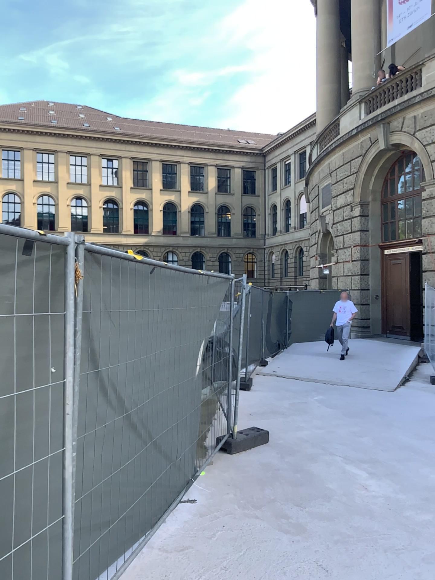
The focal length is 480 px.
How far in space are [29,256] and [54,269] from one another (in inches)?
7.9

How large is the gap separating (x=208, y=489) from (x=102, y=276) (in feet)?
8.30

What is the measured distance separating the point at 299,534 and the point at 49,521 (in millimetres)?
1916

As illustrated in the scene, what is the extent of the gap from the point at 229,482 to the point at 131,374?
5.73 feet

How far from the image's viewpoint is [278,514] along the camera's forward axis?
12.5 feet

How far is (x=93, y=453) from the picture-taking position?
2842mm

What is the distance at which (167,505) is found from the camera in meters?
3.76

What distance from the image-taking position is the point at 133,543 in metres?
3.15

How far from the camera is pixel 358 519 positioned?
378 cm

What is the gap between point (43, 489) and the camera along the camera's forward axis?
240cm

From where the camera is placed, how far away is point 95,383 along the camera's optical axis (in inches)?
103

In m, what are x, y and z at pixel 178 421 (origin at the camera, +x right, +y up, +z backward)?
(-0.33, -1.21, -4.25)

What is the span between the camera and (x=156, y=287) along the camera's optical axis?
3.47 meters

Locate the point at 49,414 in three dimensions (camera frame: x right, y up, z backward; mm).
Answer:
(-830, -652, -2410)

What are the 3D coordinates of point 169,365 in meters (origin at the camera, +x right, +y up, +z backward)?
(-0.39, -0.68, -4.03)

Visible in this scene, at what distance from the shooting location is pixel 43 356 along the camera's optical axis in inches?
88.5
